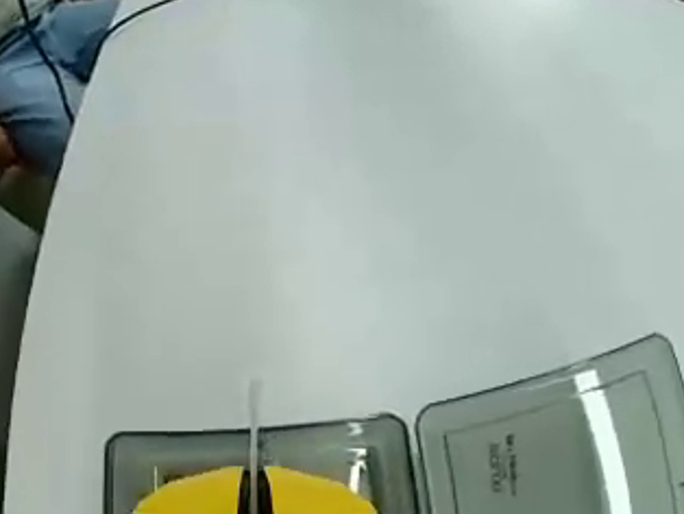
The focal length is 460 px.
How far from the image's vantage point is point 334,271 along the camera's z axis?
0.833ft

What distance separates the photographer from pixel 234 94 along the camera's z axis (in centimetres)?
33.8

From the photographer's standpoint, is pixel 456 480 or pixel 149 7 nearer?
pixel 456 480

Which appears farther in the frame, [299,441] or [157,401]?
[157,401]

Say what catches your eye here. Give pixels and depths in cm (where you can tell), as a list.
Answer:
- white table [443, 149]: 31.5 cm
- clear plastic fixture box [262, 464]

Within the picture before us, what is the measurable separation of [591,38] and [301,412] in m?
0.540

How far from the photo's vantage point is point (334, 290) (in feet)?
0.811

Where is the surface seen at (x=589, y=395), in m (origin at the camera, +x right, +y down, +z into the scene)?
(0.104, 0.054, 0.162)

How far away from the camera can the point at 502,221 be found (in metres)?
0.283

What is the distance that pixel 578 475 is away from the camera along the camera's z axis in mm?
148

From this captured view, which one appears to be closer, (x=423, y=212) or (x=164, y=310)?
(x=164, y=310)

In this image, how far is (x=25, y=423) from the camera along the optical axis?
187 mm

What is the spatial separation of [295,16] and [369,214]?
0.264 metres

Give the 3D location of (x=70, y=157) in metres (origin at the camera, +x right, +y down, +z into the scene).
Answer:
(-0.201, -0.077, 0.296)

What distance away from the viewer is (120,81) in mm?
351

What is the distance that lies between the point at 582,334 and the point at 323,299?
6.11 inches

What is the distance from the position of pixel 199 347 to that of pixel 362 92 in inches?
9.17

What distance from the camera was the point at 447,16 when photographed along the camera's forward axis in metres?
0.438
